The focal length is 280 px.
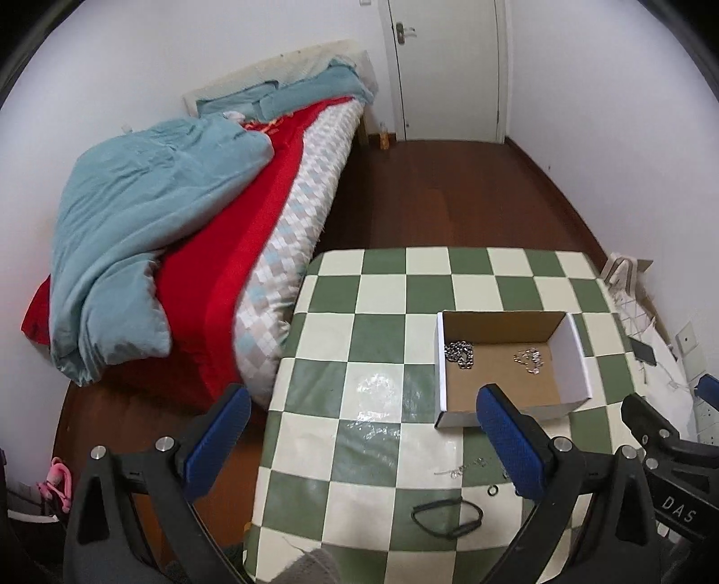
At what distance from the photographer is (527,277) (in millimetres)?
393

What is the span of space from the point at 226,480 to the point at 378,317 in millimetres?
690

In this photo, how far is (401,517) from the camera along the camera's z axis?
0.735 feet

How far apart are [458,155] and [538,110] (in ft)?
2.25

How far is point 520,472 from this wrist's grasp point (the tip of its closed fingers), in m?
0.09

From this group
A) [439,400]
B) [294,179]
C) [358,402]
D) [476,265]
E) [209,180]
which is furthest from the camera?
[294,179]

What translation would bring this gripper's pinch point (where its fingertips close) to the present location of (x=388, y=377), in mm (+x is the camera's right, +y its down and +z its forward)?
(33, 54, 200)

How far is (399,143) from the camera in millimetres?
1882

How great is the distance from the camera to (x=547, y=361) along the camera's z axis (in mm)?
301

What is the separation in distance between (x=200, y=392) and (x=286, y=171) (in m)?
0.58

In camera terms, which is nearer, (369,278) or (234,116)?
(369,278)

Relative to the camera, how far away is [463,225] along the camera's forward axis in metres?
1.15

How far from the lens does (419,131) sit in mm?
1828

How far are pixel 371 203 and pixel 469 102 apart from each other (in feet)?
4.20

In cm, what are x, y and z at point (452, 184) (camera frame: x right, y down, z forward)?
(50.7, -67.3, 138.5)

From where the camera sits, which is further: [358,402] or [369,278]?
[369,278]

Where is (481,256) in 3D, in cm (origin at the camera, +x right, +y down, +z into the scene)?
(20.4, -8.3, 43.4)

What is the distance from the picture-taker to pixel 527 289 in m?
0.38

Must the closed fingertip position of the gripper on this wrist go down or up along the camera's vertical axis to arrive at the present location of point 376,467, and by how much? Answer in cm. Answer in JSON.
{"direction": "down", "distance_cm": 14.3}

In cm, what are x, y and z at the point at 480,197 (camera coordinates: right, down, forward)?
(62.6, -56.3, 128.0)

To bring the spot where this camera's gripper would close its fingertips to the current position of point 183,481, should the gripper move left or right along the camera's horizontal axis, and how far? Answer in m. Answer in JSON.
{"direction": "left", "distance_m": 0.050}

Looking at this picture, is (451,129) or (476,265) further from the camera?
(451,129)

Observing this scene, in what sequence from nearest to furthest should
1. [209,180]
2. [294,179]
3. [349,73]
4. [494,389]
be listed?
[494,389] → [209,180] → [294,179] → [349,73]

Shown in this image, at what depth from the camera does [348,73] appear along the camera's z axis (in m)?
1.34

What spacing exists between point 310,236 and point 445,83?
73.08 inches

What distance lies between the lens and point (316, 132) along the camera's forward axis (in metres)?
0.91

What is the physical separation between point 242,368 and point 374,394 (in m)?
0.21
